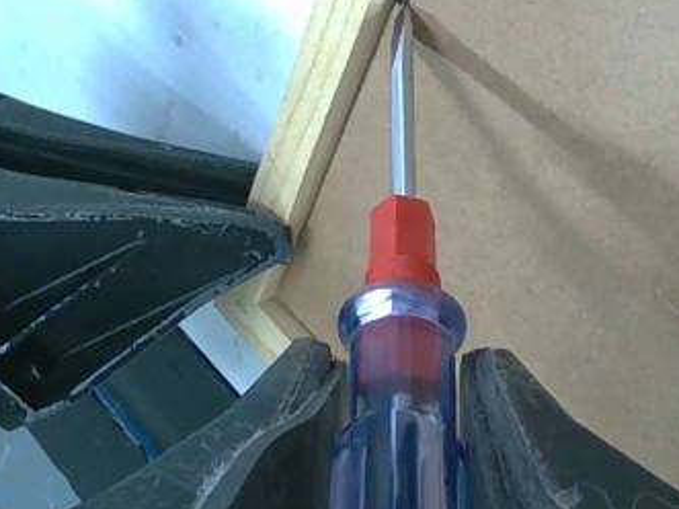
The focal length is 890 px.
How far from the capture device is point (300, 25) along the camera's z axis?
9.32 inches

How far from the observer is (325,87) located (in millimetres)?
227

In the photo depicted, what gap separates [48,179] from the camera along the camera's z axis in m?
0.224

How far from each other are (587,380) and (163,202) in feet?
0.376

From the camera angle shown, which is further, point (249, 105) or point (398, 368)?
point (249, 105)

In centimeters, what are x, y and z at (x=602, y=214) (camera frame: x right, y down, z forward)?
(5.6, -0.8, 18.4)

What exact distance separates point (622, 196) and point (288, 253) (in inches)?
3.99

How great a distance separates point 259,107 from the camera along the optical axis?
0.256m

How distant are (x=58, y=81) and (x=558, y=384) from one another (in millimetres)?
219

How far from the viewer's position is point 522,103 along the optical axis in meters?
0.191

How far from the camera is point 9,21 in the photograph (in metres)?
0.345

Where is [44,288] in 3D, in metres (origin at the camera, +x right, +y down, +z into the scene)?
(-0.074, 0.009, 0.232)

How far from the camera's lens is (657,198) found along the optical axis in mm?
174

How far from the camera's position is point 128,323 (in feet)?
0.810

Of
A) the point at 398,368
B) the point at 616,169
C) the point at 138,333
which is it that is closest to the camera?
the point at 398,368

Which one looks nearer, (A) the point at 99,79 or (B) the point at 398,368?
(B) the point at 398,368

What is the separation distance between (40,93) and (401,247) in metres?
0.229

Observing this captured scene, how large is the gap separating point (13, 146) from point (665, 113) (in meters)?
0.161

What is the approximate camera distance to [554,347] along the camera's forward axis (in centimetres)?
20.2

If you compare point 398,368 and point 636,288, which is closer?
point 398,368

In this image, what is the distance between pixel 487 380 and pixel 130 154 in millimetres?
152

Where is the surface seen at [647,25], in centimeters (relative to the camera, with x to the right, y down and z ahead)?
(5.9, -4.4, 16.6)

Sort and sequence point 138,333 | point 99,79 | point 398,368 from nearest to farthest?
point 398,368
point 138,333
point 99,79
